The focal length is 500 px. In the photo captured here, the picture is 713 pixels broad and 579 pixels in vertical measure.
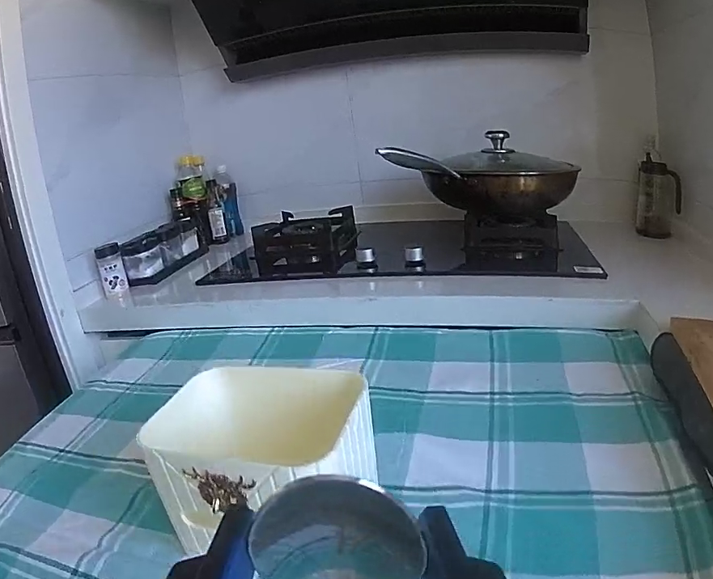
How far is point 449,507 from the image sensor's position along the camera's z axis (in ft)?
1.300

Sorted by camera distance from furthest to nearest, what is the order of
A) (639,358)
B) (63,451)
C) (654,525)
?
(639,358)
(63,451)
(654,525)

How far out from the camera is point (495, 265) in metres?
0.831

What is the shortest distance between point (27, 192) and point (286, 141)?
0.698 metres

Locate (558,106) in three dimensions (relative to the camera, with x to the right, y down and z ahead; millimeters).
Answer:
(493, -471, 1104)

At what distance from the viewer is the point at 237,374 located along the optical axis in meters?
0.429

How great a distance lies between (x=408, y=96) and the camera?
3.909 feet

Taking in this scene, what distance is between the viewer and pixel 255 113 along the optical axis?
129.2 cm

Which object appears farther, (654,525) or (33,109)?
(33,109)

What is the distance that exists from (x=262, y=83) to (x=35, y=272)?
76.7 centimetres

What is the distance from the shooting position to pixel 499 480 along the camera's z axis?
1.386ft

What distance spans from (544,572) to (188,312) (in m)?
0.720

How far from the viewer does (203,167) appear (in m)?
1.337

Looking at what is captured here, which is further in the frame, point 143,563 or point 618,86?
point 618,86

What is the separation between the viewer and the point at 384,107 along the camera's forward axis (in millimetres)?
1214

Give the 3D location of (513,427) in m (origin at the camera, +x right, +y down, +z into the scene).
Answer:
(0.169, 0.142, 0.497)

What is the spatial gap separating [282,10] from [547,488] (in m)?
1.093

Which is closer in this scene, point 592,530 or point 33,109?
point 592,530

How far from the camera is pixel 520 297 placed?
70.0 cm

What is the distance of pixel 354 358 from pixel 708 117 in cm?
81.6

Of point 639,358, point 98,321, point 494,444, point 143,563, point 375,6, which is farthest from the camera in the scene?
point 375,6

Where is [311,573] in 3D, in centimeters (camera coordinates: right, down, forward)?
(-1.0, 6.3, 9.7)

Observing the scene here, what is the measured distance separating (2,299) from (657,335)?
1.202 metres
